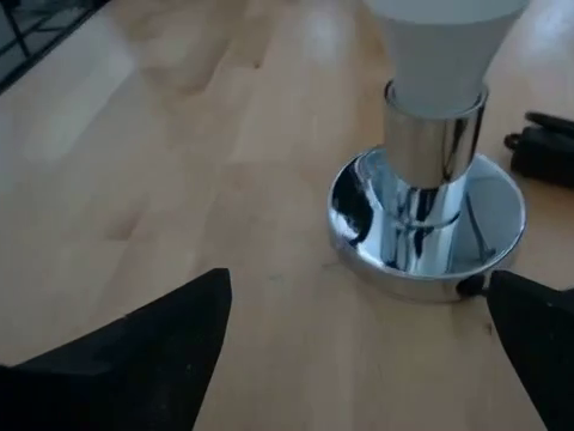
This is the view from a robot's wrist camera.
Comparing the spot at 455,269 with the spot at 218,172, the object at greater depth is the spot at 218,172.
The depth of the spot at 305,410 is 15 cm.
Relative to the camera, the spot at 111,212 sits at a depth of 25 cm.
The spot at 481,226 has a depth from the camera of 18 cm.
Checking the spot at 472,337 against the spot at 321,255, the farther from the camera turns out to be the spot at 321,255.
